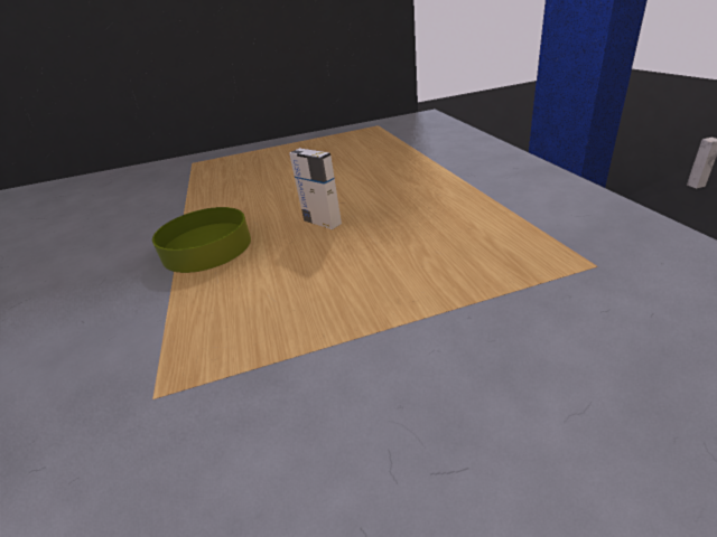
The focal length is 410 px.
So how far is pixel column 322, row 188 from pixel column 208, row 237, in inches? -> 5 inches
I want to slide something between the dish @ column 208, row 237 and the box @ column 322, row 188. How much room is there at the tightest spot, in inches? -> 2 inches
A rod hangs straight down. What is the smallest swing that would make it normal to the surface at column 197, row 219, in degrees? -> 89 deg
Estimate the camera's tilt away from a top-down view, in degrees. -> 57 deg
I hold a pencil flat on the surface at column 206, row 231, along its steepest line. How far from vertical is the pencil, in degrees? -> 88 deg
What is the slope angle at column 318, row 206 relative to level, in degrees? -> 90 deg
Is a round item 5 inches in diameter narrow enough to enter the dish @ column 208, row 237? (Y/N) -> N
